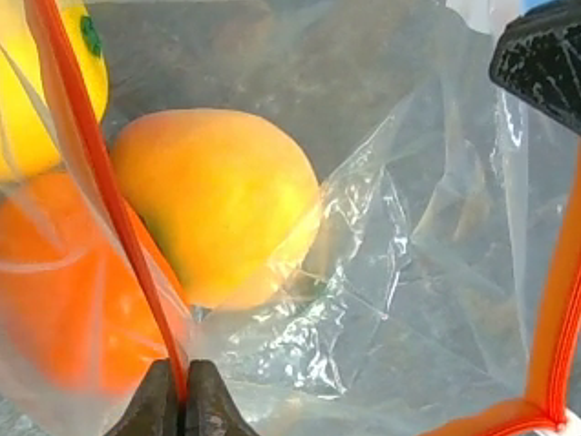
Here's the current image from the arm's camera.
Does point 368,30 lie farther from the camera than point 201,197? yes
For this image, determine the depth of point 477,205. I'd say 41.3 centimeters.
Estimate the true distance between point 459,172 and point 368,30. ~9.3 centimeters
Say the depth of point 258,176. Somewhere near 25.8 centimeters.
